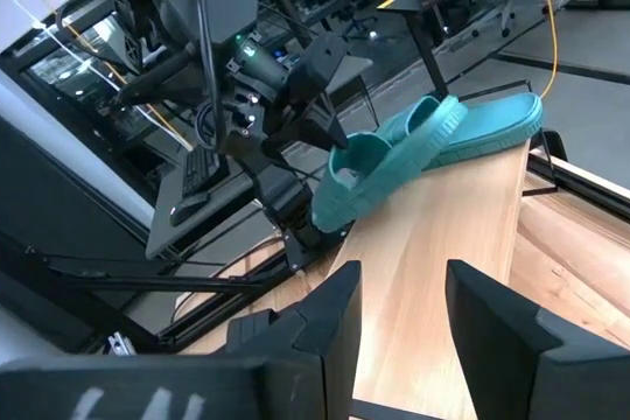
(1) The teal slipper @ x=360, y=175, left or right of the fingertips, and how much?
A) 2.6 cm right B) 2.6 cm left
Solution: B
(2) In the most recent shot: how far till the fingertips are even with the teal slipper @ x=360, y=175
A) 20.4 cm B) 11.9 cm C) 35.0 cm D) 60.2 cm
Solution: C
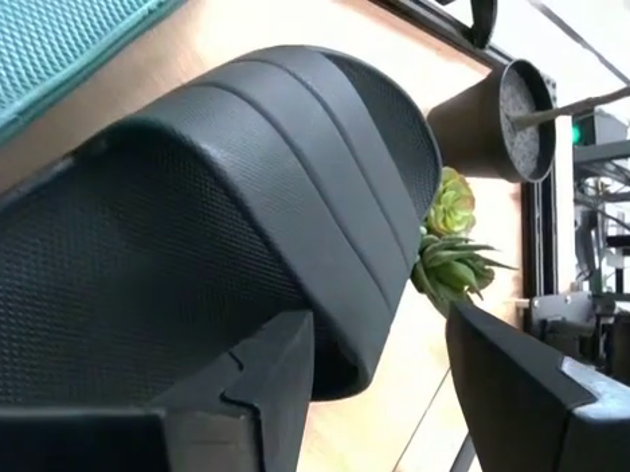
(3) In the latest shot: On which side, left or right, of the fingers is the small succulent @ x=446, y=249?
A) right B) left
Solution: A
